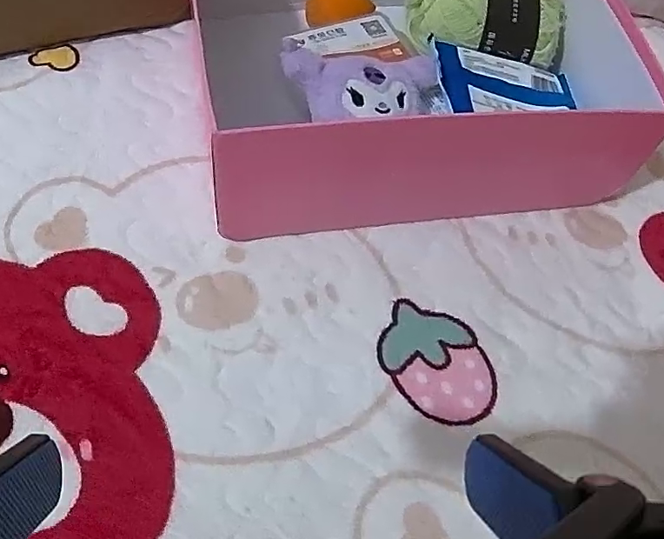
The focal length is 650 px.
<question>What's the camera's distance to the spot at pixel (191, 431)?</question>
<answer>344 millimeters</answer>
<question>Checking: how far is the spot at pixel (583, 337) from my camera right now?</question>
<answer>396 millimeters</answer>
<question>How far is it from the spot at pixel (653, 466) over to the spot at pixel (583, 337)?</question>
<answer>95 millimeters</answer>
<question>checking depth order, the spot at pixel (429, 148) or the spot at pixel (593, 289) nearer the camera?</question>
<answer>the spot at pixel (429, 148)</answer>
<question>The spot at pixel (653, 466) and the spot at pixel (53, 519): which of them is farther from the lens?</question>
<answer>the spot at pixel (653, 466)</answer>
<question>How far does the spot at pixel (295, 357) lie from the point of view of this shot?</question>
<answer>371 millimeters</answer>
<question>The spot at pixel (429, 148) and the spot at pixel (191, 431): distance?</question>
<answer>200 millimeters</answer>
